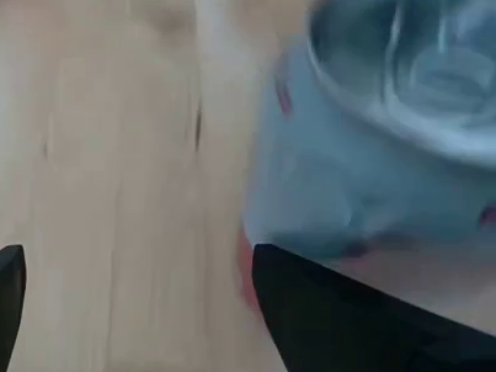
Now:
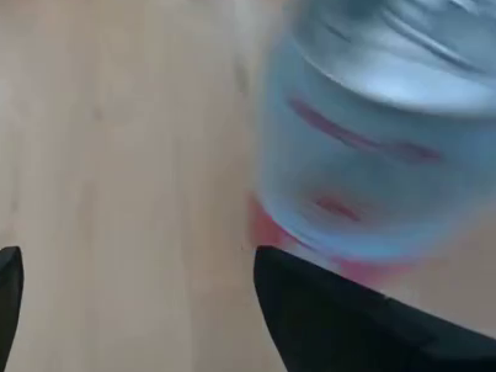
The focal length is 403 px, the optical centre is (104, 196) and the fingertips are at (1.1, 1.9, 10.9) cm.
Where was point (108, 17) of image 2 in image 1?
[74, 47]
